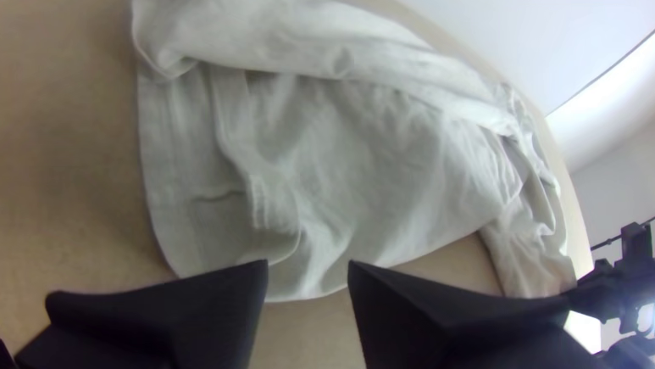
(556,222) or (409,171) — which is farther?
(556,222)

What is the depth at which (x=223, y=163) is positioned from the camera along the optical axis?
0.15m

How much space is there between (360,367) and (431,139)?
16.9 centimetres

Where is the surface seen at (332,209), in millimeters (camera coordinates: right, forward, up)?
(3, 171, -14)

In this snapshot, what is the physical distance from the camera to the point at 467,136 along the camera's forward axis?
292 mm

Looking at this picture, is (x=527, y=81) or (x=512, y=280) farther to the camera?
(x=527, y=81)

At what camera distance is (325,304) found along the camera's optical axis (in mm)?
147

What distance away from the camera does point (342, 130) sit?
0.20 metres

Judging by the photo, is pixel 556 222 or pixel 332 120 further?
pixel 556 222

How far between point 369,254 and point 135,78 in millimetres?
177

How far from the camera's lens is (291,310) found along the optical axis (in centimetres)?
13.6

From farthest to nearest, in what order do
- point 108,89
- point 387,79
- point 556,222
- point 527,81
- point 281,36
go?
1. point 527,81
2. point 556,222
3. point 387,79
4. point 281,36
5. point 108,89

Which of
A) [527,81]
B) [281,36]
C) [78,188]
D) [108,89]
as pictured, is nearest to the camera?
[78,188]

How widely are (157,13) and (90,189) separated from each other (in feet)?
0.42

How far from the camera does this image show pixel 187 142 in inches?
5.70

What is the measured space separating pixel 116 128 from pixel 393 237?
0.567 feet

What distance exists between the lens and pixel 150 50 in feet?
0.47

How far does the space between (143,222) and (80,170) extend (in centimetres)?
4.6

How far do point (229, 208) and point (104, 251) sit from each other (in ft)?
0.22

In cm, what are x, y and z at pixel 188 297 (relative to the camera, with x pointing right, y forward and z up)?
(-3.2, 5.8, -2.6)

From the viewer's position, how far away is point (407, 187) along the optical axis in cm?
19.6

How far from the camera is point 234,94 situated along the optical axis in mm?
171

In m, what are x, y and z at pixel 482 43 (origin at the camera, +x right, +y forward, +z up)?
(0.408, 0.619, 0.364)
